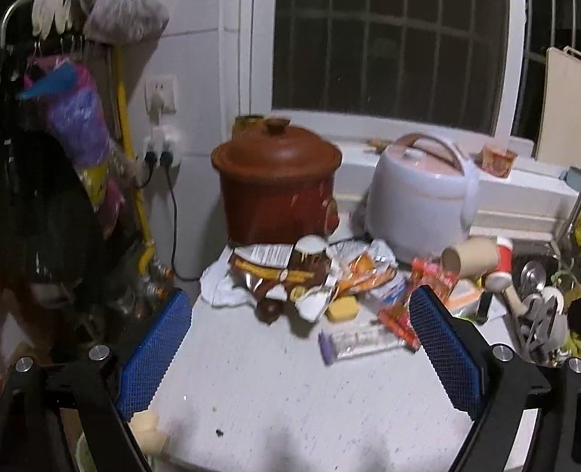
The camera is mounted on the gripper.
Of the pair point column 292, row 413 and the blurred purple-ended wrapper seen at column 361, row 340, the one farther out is the blurred purple-ended wrapper seen at column 361, row 340.
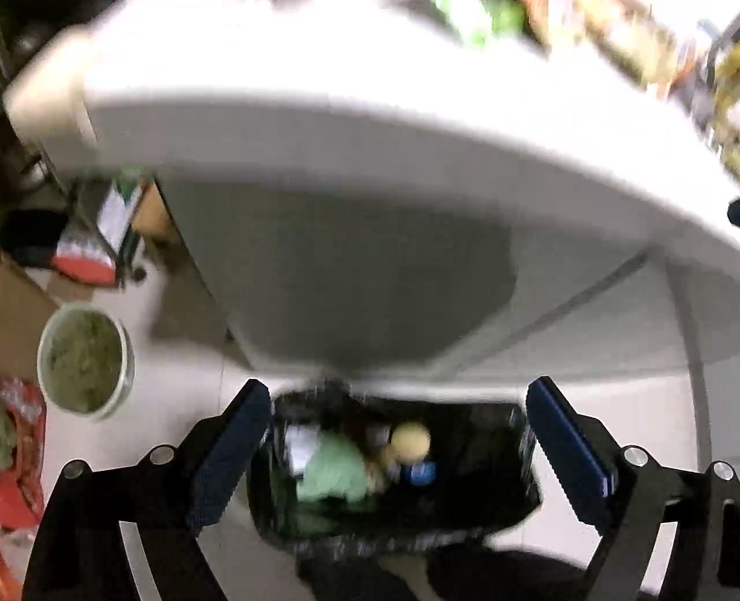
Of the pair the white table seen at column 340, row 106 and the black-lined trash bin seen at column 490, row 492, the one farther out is the black-lined trash bin.
